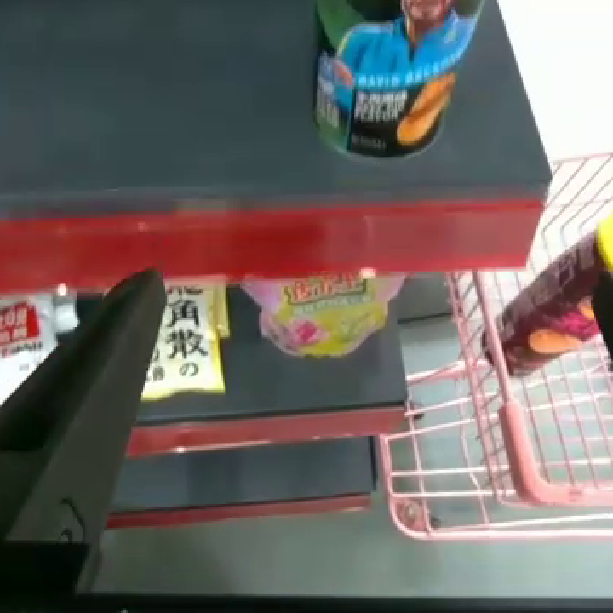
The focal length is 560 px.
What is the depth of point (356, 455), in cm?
100.1
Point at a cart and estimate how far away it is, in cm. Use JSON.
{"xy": [515, 460], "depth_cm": 41.5}
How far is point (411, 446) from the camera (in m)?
1.102
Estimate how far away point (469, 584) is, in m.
1.048
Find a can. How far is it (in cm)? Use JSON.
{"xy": [394, 41], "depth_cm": 20.2}
